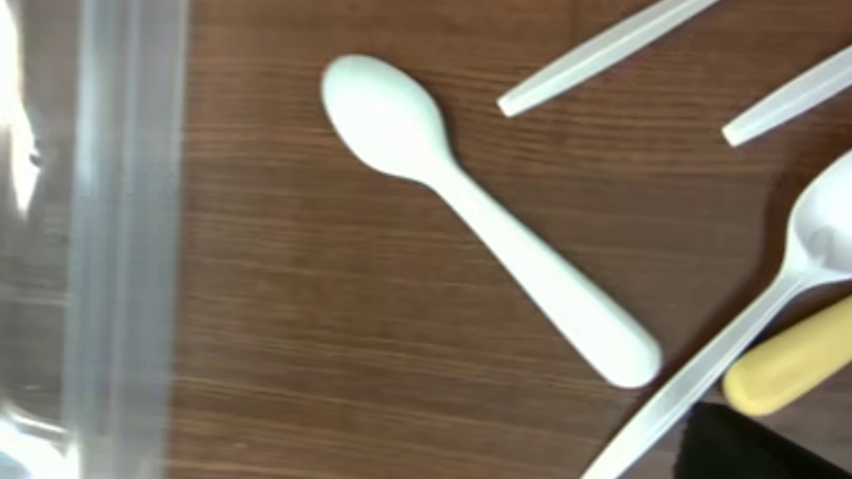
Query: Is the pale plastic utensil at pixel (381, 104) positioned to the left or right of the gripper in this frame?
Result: right
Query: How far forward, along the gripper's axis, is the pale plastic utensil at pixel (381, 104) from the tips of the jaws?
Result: 181 mm
